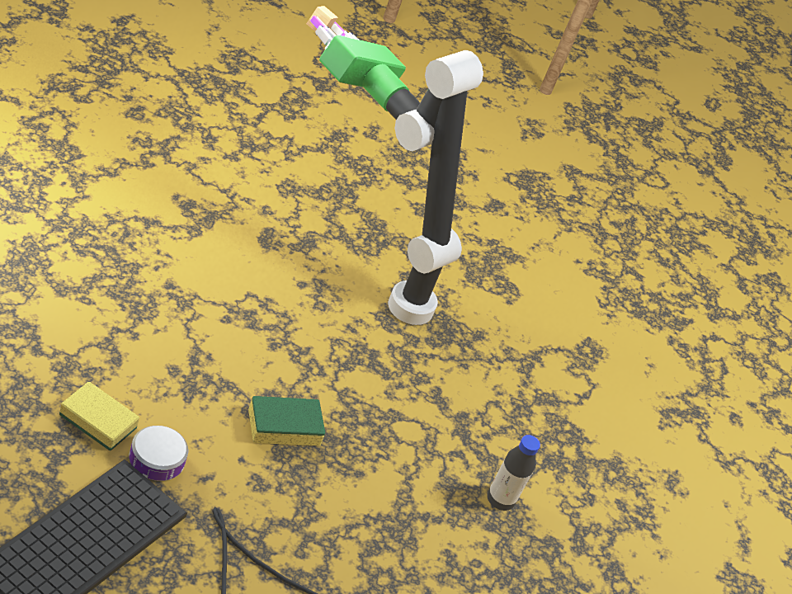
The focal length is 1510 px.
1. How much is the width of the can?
0.3 ft.
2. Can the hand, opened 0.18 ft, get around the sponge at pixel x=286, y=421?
No.
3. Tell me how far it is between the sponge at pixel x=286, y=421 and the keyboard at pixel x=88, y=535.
1.2 ft.
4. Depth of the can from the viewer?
7.4 ft.
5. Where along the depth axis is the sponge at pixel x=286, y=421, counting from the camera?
7.8 ft.
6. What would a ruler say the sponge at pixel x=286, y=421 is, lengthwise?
0.4 ft.
